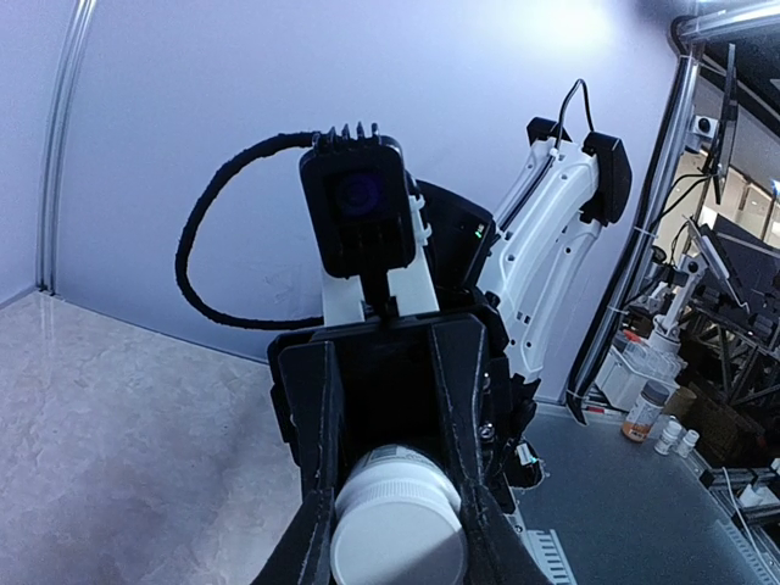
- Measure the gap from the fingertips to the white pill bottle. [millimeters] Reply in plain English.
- The white pill bottle is located 24 millimetres from the end effector's fingertips.
